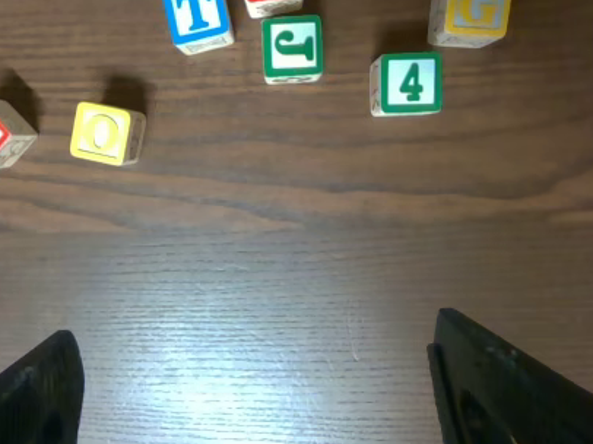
Question: Along the approach axis only, how far from the fingertips to the cube at (x=403, y=72)? I need it in cm. Just the number.
Answer: 16.9

Question: Which way to the cube at (x=403, y=72) from the tool tip, left or right?
Answer: right

Question: Forward distance along the tool axis, fingertips to the block at (x=469, y=18)? I need it in cm. Just the number.
Answer: 17.4

Question: Please report the left/right offset of the block at (x=469, y=18) from the gripper. I need it in cm. Just the number. Positive means left.
Answer: -11.1

